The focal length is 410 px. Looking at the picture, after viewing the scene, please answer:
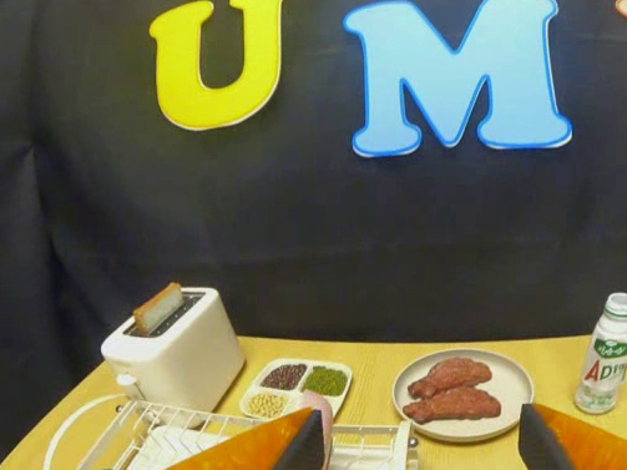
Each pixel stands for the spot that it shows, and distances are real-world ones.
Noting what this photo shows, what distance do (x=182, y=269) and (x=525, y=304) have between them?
0.674 metres

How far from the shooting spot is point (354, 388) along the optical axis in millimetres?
596

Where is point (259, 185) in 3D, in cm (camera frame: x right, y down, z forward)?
(-9.9, -10.1, 72.5)

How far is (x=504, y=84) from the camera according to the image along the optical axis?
0.539 m

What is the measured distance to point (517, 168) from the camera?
572 mm

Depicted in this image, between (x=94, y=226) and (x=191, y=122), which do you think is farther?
(x=94, y=226)

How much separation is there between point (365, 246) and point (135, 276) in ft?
1.781

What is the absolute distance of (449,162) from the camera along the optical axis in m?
0.609

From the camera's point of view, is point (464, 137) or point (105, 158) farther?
point (105, 158)

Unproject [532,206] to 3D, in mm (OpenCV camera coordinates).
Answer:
(344, -56, 580)

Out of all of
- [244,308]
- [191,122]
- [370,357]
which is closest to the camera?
[370,357]

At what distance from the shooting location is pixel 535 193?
0.573 meters

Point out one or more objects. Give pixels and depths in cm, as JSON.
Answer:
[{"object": "small white bottle", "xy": [606, 353], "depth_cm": 36.7}, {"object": "small divided dish", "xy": [296, 387], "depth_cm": 60.0}]

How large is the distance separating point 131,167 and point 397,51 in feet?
1.906

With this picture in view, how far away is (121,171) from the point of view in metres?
0.811

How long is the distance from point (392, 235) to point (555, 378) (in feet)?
1.252

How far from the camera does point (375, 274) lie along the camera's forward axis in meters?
0.706

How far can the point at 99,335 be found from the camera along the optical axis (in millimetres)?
989
